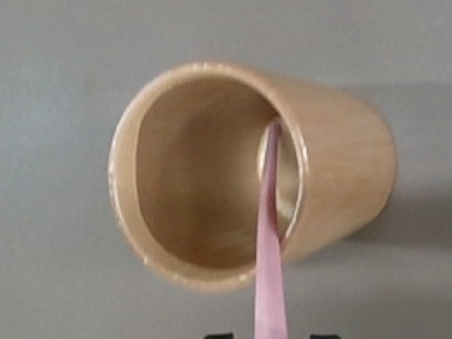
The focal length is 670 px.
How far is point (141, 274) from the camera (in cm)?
39.5
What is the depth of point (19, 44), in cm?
42.3
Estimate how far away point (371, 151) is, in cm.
30.6
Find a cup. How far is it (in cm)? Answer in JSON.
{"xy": [193, 130], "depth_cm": 29.7}
